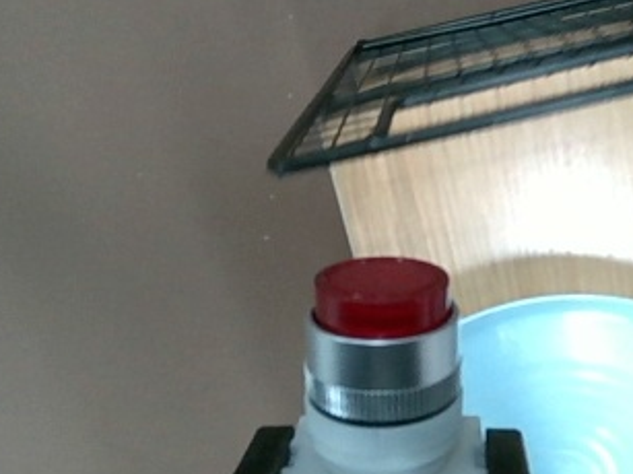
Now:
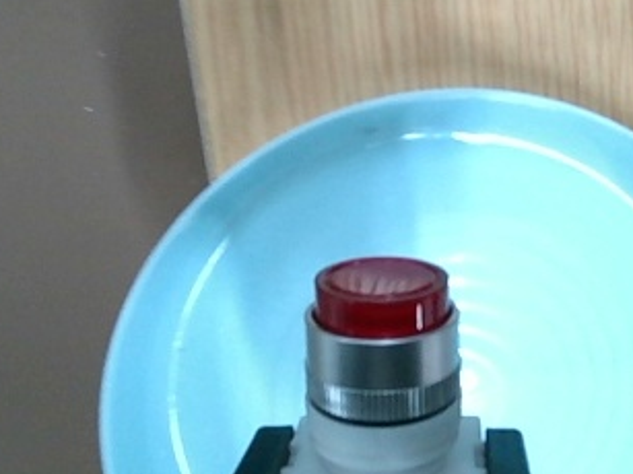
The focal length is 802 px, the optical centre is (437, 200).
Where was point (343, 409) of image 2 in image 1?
moved
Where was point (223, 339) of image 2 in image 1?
hidden
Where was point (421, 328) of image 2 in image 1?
moved
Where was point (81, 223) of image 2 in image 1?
[268, 322]
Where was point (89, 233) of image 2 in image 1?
[275, 329]
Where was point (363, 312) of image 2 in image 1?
moved
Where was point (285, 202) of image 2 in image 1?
hidden
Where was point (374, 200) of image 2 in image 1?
[492, 360]
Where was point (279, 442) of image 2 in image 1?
on the gripper
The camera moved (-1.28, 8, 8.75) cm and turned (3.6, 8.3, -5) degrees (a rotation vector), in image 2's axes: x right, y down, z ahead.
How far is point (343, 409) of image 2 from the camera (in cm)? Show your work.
In image 1: it moved, so can't triangulate
Estimated depth ≈ 13.3 cm
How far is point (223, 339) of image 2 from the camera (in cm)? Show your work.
In image 1: hidden, so can't triangulate
Estimated depth ≈ 21.6 cm
